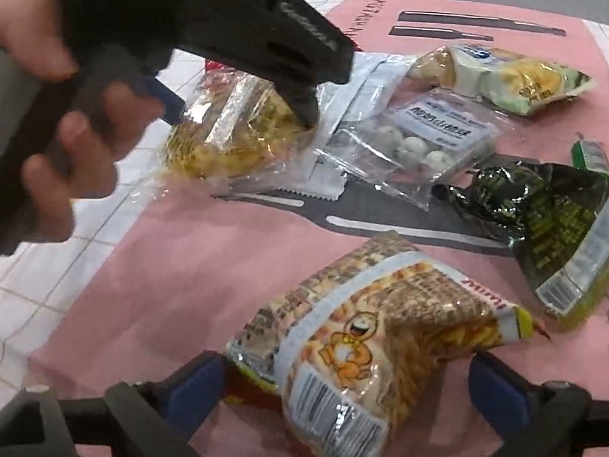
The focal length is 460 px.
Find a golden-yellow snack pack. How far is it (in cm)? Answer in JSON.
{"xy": [352, 347], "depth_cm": 11.5}
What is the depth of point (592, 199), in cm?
18.3
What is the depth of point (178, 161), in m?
0.24
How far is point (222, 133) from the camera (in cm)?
22.4
